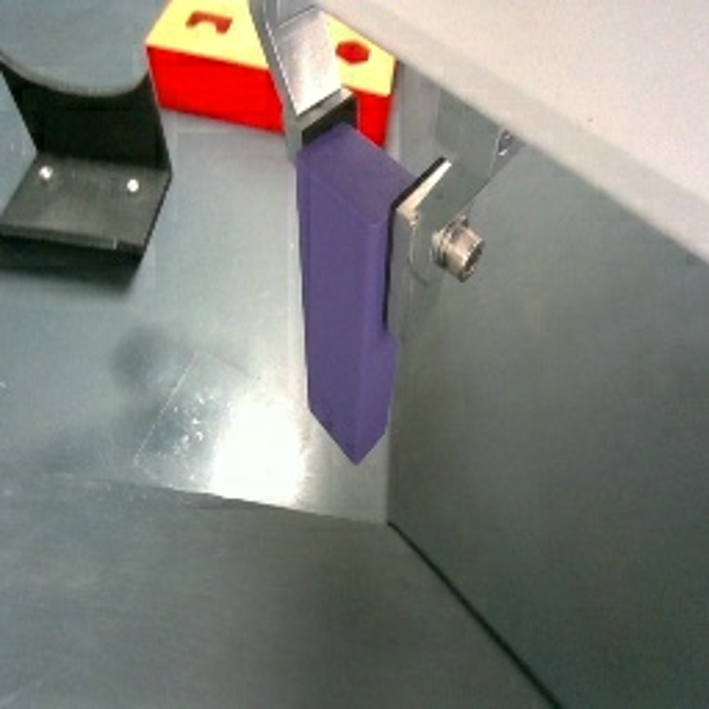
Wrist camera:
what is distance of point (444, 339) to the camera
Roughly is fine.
28 cm
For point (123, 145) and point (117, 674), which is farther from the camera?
point (123, 145)
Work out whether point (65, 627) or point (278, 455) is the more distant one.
point (278, 455)
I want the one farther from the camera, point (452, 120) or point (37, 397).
point (37, 397)
